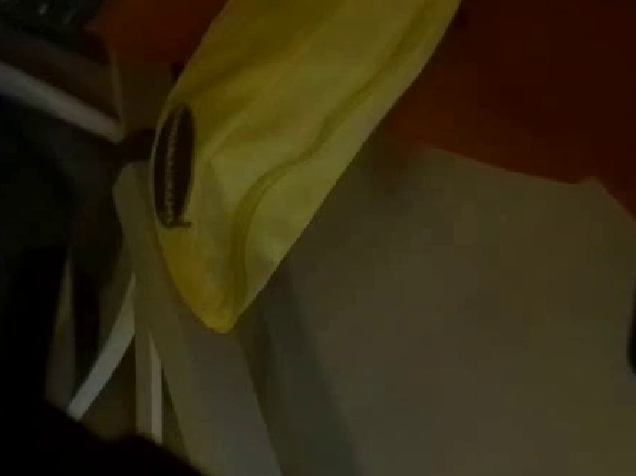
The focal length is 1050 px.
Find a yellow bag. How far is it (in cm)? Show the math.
Pixel: (323, 36)
Endpoints: (215, 18), (366, 137)
Apparent span = √((366 − 215)² + (137 − 18)²) = 192 px
Real span ≈ 7.7 cm
Depth = focal length × real span ÷ apparent span = 1050 × 7.7 ÷ 192 = 42.1 cm
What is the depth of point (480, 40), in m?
0.47
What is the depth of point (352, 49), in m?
0.40
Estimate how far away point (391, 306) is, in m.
0.71
